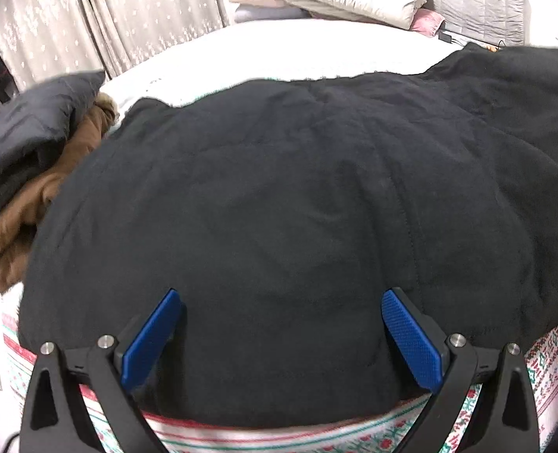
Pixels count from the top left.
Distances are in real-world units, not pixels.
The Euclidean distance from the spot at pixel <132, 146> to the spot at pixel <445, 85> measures 43.6 cm.
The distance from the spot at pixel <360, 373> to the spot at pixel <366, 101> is 24.3 cm.
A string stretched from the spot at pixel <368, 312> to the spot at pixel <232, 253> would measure 8.1 cm.
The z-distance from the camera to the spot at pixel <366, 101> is 21.8 cm.
